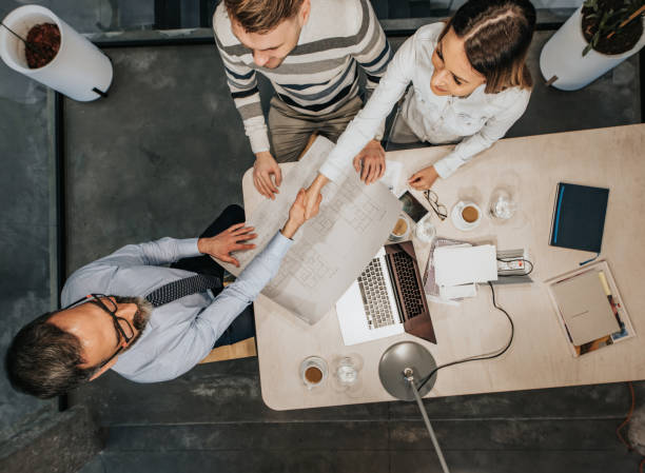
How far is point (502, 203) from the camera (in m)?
1.377
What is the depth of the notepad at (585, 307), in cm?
132.6
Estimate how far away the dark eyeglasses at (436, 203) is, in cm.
140.8
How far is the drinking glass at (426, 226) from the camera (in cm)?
139.3
